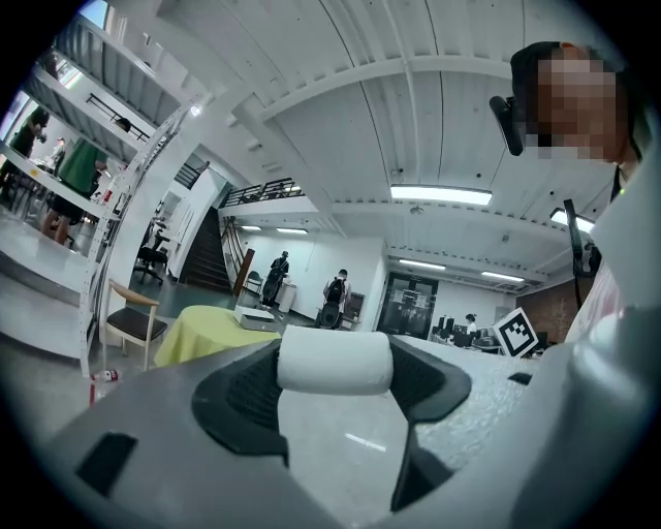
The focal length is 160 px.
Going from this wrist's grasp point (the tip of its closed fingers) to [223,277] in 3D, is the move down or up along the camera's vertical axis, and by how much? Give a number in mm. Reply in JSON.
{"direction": "down", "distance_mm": 372}

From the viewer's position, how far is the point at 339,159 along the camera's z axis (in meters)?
2.059

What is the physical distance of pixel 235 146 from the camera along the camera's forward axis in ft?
19.139

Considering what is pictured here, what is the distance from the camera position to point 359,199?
2.848 metres

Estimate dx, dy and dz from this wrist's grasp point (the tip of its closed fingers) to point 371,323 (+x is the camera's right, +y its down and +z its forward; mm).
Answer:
(1145, 1795, 4273)

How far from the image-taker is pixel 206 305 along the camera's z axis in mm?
2059

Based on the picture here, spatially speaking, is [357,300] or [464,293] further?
[464,293]

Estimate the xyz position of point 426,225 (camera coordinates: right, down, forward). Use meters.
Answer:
(1.908, -0.736, 2.870)

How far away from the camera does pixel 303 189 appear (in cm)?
260.4

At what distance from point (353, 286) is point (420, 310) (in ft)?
10.879

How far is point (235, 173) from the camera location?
6.578 meters

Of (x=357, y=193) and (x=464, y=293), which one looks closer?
(x=357, y=193)

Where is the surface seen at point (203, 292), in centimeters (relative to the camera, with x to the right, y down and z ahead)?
(-261.0, 63.5, 262.2)

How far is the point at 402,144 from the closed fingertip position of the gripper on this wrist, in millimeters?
2171

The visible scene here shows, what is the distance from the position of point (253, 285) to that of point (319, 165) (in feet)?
14.294

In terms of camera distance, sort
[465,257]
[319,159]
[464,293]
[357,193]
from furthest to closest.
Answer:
[464,293] → [465,257] → [357,193] → [319,159]

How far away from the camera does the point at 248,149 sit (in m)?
6.431

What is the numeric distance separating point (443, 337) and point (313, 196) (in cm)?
438.5

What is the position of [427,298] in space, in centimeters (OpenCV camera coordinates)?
(353.3, 136.0, 524.3)

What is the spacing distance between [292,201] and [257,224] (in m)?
2.691

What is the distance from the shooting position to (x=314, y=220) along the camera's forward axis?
4267 mm

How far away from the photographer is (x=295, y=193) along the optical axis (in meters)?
4.240

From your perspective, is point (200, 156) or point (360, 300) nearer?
point (360, 300)

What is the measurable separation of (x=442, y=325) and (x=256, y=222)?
7.319m

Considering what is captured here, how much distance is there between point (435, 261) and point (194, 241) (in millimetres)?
5843

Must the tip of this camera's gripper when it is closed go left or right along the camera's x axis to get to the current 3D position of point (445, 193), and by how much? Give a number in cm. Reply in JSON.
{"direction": "right", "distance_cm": 129.2}

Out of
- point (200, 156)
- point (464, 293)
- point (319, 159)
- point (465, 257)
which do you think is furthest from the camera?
point (200, 156)
